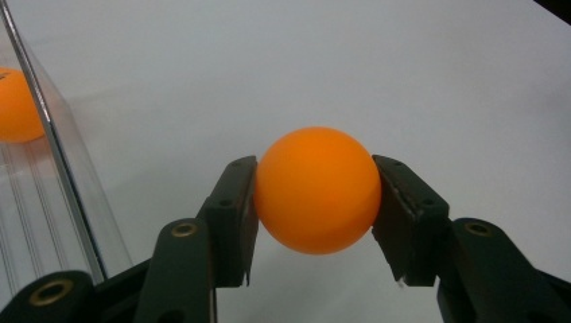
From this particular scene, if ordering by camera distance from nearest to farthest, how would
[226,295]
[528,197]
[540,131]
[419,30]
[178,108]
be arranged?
[226,295] → [178,108] → [528,197] → [540,131] → [419,30]

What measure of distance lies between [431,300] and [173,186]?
0.17 metres

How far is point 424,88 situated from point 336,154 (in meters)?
0.24

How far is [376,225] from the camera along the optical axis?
8.9 centimetres

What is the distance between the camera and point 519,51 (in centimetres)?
34.3

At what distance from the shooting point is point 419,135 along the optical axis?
0.24 meters

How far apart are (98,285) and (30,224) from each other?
0.436ft

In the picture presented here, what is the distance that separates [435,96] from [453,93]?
0.02 metres

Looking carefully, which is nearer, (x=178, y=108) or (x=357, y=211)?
(x=357, y=211)

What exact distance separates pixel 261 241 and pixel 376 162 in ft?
0.34

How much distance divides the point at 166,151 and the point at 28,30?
0.14 m

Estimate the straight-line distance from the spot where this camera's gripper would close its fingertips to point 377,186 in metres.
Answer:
0.04

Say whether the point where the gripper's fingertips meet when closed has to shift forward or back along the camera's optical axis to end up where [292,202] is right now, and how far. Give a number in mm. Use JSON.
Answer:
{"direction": "back", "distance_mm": 39}

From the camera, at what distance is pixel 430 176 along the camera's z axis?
22.2 centimetres

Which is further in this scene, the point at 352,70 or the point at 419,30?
the point at 419,30

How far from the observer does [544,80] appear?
1.061ft

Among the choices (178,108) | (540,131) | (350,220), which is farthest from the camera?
(540,131)

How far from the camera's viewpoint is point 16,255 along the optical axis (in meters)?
0.14

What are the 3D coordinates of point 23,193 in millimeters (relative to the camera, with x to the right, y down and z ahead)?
(-144, 17, 160)

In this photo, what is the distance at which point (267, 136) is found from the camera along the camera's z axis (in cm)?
21.1

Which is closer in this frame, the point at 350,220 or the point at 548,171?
the point at 350,220

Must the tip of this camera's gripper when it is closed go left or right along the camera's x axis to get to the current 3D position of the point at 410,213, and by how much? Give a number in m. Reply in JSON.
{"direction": "right", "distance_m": 0.020}

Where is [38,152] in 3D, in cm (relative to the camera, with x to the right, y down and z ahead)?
(-14.7, -0.5, 17.2)

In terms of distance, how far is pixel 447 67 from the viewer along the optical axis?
0.30 metres

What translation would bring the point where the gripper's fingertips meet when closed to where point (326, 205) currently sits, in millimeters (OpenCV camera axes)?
(0, 3, -41)

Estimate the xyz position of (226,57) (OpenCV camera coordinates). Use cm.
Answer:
(-4.9, -8.7, 24.2)

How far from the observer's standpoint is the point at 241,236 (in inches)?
2.90
